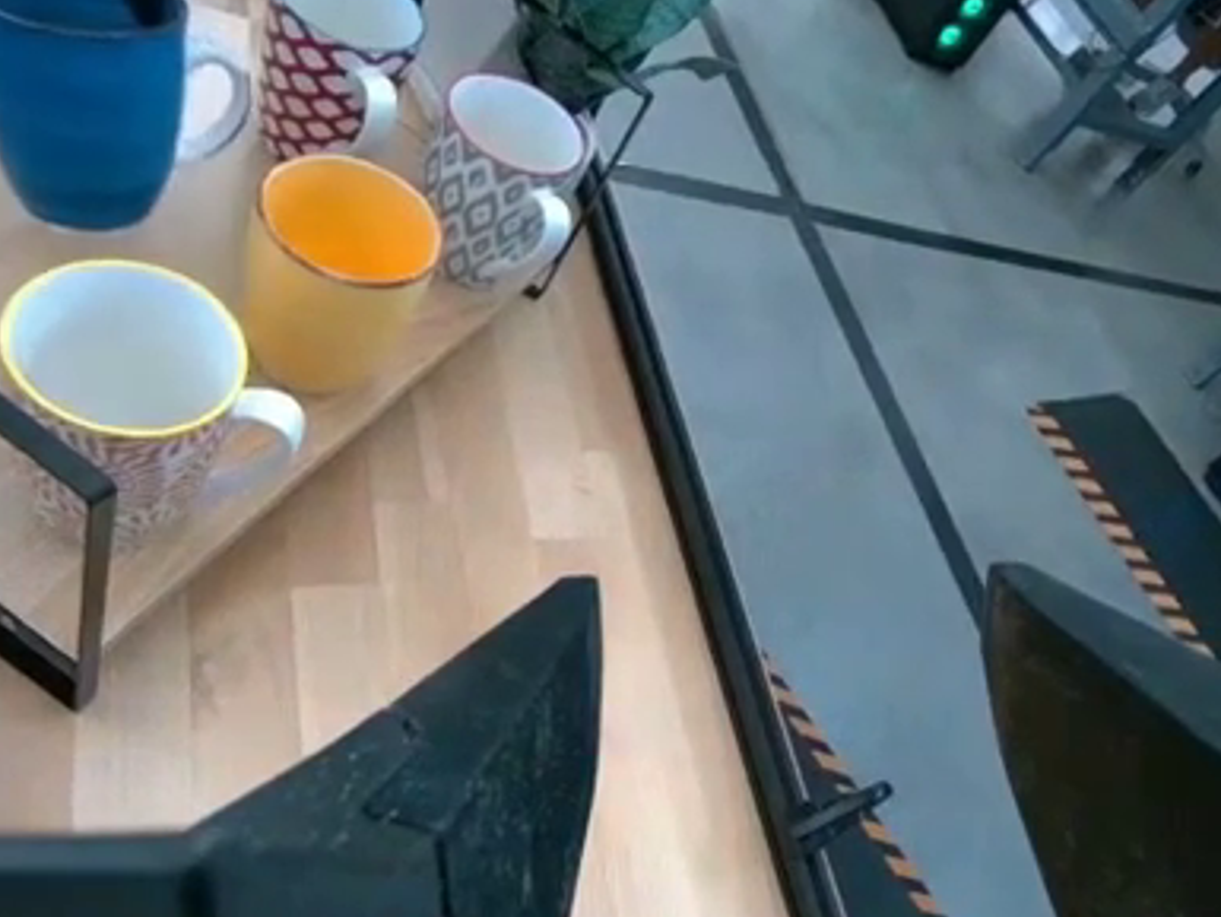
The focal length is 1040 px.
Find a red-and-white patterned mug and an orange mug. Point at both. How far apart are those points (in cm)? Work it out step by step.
Red-and-white patterned mug: at (340, 39), depth ≈ 54.3 cm
Orange mug: at (347, 236), depth ≈ 49.1 cm
Gap in the image plane ≈ 11.7 cm
Depth gap = 54.3 - 49.1 = 5.2 cm
Straight-line distance = sqrt(gap in the image plane^2 + depth gap^2) = sqrt(11.7^2 + 5.2^2) = 12.8 cm
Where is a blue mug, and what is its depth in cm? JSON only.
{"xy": [80, 77], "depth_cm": 42.8}
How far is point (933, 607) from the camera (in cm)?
188.6
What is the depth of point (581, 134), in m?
0.61
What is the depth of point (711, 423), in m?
1.90
